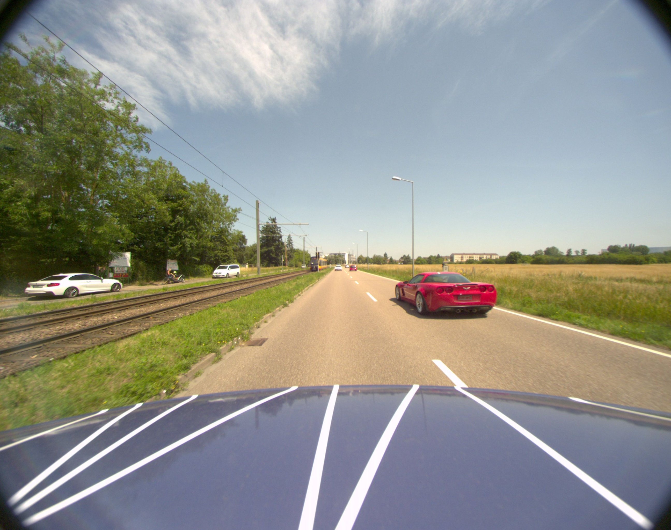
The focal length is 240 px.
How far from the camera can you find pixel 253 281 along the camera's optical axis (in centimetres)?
2567

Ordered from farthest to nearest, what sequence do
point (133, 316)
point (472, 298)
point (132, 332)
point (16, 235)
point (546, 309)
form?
point (16, 235) → point (133, 316) → point (546, 309) → point (132, 332) → point (472, 298)

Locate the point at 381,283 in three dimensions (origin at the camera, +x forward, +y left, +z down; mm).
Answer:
(19346, -3663, 1279)

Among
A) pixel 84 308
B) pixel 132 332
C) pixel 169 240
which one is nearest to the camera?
pixel 132 332

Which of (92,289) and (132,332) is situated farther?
(92,289)

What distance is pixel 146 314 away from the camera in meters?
8.78

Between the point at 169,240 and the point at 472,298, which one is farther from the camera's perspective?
the point at 169,240

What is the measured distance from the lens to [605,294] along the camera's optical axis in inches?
299

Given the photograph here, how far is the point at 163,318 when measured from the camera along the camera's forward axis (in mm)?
8326

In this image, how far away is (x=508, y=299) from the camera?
186 inches

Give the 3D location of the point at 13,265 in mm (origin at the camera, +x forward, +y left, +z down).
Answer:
(14191, 19489, -107)

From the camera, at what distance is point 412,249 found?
19444 millimetres

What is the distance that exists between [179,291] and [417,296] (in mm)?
15881

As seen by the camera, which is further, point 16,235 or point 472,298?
point 16,235

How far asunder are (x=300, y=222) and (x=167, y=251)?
1632 cm

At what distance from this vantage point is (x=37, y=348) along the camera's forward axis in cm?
498

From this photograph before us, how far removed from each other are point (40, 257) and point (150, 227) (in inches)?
339

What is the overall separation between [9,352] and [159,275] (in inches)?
933

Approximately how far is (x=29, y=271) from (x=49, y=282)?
348 centimetres

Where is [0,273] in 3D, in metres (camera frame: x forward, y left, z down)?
(13.39, 19.12, 0.33)

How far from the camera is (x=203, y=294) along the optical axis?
14406mm

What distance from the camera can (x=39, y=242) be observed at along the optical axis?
49.9ft

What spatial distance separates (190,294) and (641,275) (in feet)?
99.1
